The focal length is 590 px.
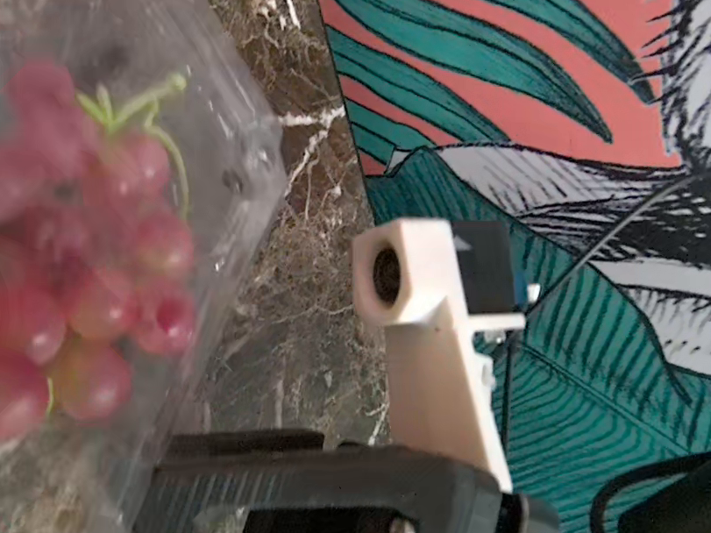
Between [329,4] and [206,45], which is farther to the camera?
[329,4]

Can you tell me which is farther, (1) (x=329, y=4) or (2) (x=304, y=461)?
(1) (x=329, y=4)

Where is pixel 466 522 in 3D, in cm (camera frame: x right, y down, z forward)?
(2.3, 5.2, 13.1)

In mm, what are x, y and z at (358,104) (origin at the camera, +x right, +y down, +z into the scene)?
(-2, -117, 470)

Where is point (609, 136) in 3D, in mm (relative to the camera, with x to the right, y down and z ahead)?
(156, -76, 408)

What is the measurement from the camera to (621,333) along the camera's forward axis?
449 millimetres

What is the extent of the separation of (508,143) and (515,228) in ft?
0.19

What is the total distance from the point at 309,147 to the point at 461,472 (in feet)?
0.79

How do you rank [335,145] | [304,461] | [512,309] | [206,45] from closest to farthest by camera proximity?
[304,461] < [512,309] < [206,45] < [335,145]

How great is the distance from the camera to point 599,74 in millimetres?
398

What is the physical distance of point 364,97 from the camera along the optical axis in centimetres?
46.6

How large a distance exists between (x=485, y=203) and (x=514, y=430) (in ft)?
0.60

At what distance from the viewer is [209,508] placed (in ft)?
0.40

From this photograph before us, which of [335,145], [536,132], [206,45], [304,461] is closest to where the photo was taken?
[304,461]

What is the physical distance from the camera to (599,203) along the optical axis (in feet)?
1.39

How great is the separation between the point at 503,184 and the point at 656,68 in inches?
4.23

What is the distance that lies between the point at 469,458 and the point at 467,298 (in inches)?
1.64

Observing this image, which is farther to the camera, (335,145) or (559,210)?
(559,210)

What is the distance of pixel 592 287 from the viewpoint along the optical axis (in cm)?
44.5

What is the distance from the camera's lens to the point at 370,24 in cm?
44.4

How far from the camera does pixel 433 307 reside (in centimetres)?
16.7

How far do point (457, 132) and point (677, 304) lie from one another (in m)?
0.18

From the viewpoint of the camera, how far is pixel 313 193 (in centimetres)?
34.1
